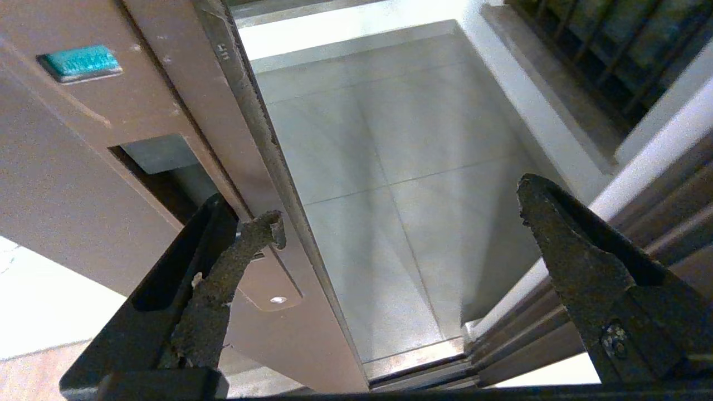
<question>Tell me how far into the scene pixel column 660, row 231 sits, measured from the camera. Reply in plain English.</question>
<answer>Estimated at 13.4 inches.</answer>
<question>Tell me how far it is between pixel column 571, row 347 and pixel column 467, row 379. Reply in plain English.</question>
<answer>~22.1 inches</answer>
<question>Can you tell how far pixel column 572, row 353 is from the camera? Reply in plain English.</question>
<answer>Its depth is about 22.2 inches.</answer>
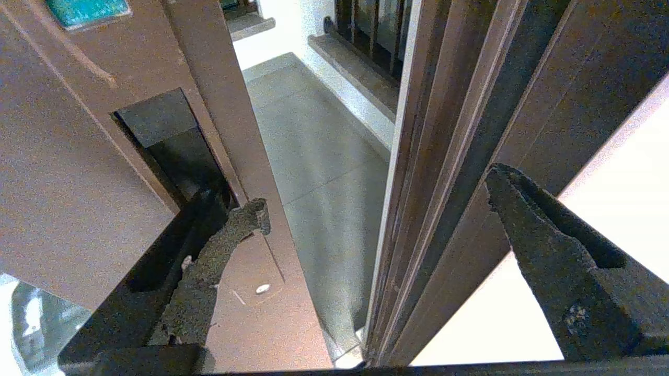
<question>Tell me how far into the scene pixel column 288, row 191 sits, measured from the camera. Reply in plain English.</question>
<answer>Estimated at 56.4 inches.</answer>
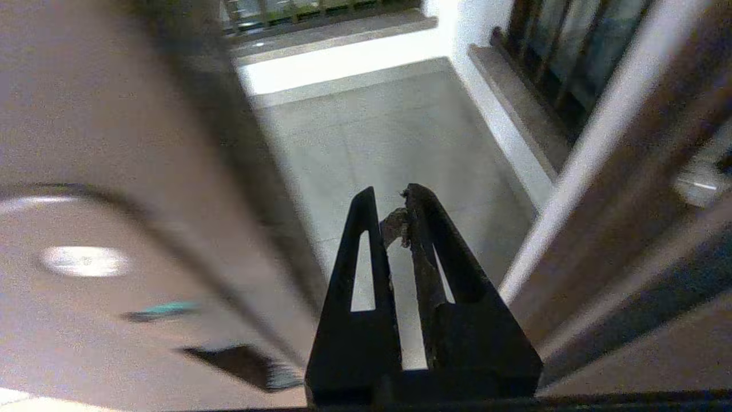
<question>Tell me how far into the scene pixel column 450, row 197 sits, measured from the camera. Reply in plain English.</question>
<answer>Estimated at 59.5 inches.</answer>
